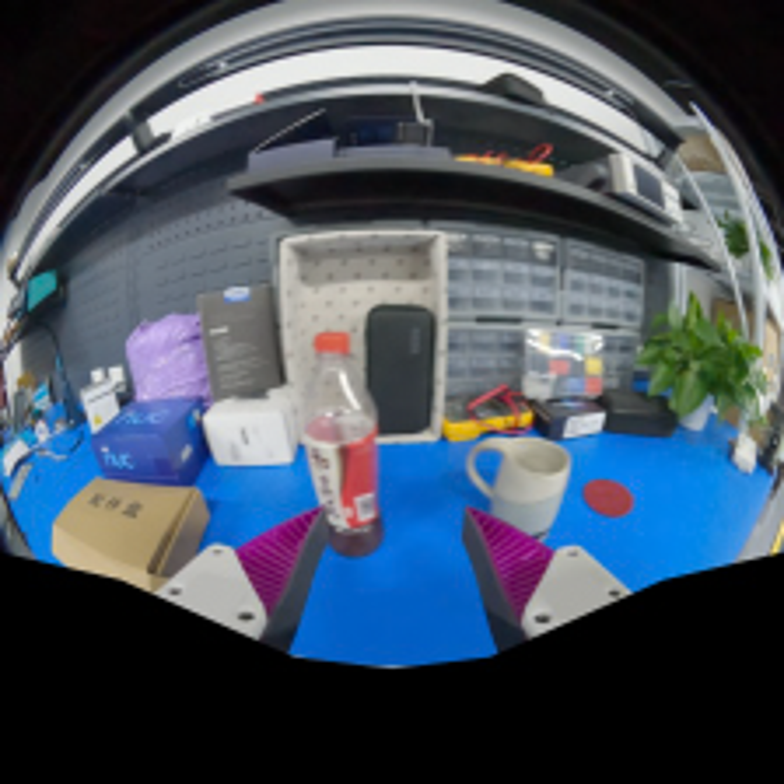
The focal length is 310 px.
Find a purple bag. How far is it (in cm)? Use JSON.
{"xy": [169, 358], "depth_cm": 45.4}
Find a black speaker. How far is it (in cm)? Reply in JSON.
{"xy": [400, 365], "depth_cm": 47.3}
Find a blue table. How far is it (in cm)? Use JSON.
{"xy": [404, 589], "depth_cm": 25.3}
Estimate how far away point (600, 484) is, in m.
0.364
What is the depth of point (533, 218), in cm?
60.5
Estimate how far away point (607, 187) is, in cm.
34.1
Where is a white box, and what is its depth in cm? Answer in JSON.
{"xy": [250, 432], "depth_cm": 43.7}
